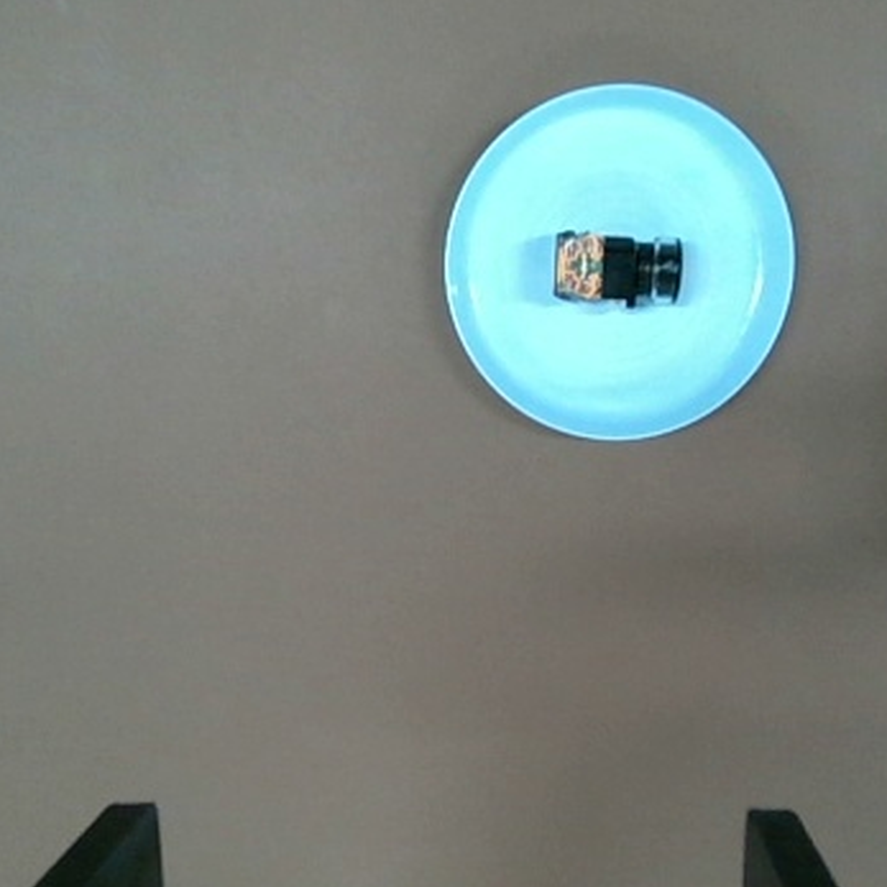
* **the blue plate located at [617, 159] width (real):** 7.4 inches
